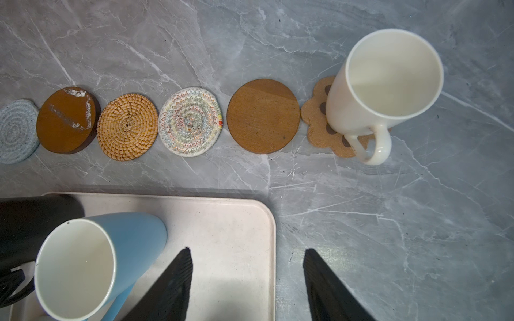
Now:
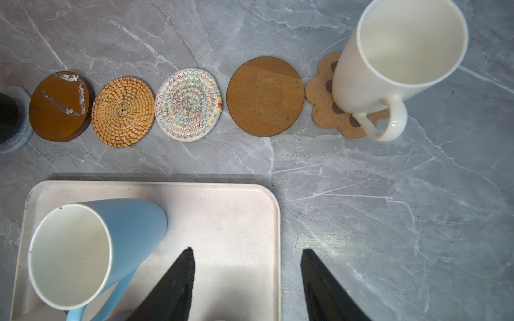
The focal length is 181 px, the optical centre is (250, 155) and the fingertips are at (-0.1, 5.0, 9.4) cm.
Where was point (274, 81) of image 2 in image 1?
[272, 102]
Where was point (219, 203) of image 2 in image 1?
[218, 218]
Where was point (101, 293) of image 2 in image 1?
[103, 306]
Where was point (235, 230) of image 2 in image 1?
[233, 244]
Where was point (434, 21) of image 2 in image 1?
[414, 58]
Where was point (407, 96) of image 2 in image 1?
[392, 125]
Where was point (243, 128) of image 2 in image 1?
[242, 145]
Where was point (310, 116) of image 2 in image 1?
[305, 135]
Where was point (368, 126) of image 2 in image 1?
[358, 149]
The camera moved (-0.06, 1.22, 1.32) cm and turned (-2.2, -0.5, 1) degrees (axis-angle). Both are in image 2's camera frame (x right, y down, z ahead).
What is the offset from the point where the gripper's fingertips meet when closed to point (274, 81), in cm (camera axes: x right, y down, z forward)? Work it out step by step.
In image 1: (272, 102)
Lens distortion: small, but non-square pixels can throw off triangulation
Depth ≈ 25.5 cm
Right of the camera ≈ 3.3 cm
Down from the camera ≈ -9.8 cm
Offset = (right, down, depth) - fingertips = (3.3, -9.8, 25.5) - (-0.1, 5.0, 9.4) = (3.4, -14.8, 16.1) cm
Between the fingers? no
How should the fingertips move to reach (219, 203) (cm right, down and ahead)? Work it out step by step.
In image 1: (218, 218)
Lens distortion: small
Without the rotation = (218, 218) rotated by (2.2, 0.5, -1) degrees = (221, 211)
Parallax in y = 211 - 203 = 8 px, too small to triangulate
Depth ≈ 25.1 cm
Right of the camera ≈ -4.3 cm
Down from the camera ≈ 6.3 cm
Offset = (right, down, depth) - fingertips = (-4.3, 6.3, 25.1) - (-0.1, 5.0, 9.4) = (-4.2, 1.3, 15.7) cm
Between the fingers? no
